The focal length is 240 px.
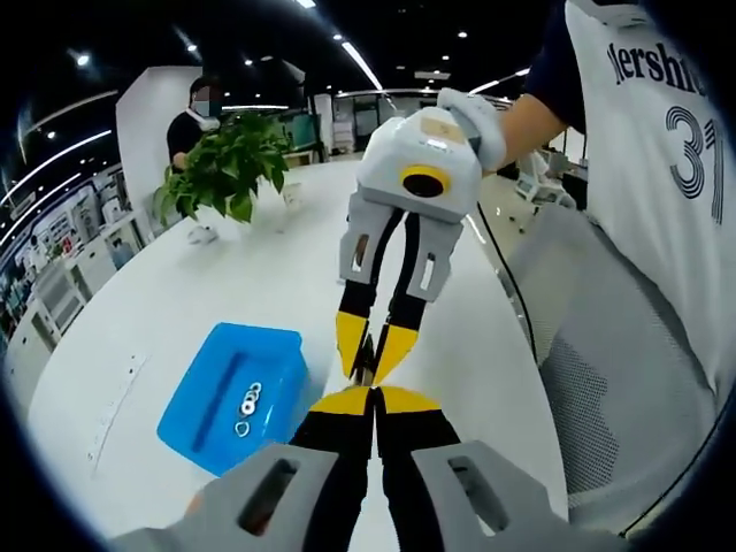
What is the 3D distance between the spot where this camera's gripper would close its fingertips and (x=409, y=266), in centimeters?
9.0

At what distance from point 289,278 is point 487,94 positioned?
6879 mm

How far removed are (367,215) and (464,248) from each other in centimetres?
35.5

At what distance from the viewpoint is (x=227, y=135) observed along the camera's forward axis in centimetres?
43.7

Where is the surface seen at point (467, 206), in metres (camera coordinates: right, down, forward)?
(0.059, -0.044, 0.137)

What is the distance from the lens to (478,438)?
0.577 feet

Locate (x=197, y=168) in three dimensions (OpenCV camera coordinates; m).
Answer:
(-0.398, -0.246, 0.403)

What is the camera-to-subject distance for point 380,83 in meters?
4.701

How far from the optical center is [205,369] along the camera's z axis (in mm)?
214

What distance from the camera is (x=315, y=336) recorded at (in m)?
0.303

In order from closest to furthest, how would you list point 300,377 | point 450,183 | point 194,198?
point 450,183 < point 300,377 < point 194,198

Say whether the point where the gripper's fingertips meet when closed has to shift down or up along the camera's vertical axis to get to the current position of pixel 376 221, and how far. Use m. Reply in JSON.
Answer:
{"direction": "up", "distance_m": 0.097}

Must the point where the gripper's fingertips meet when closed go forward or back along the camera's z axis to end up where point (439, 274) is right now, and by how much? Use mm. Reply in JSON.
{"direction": "forward", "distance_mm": 51}

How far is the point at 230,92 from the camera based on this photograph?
3319mm

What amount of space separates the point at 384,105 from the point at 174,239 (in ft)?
20.642

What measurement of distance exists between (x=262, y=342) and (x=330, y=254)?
256 mm

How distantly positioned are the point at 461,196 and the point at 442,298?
0.242m

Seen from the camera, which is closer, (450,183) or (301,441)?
(301,441)

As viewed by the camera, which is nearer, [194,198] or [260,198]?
[194,198]

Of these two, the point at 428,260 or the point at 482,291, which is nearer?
the point at 428,260

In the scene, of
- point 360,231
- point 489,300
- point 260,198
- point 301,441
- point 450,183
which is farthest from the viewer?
point 260,198

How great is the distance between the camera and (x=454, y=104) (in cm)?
11.5

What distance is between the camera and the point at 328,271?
426 millimetres

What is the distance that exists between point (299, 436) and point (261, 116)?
0.661m

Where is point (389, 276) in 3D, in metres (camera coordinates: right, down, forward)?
(0.028, 0.000, 0.405)

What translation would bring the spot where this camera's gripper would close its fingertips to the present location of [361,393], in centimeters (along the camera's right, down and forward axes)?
(-0.8, -0.4, -1.2)

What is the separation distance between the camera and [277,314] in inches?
13.42
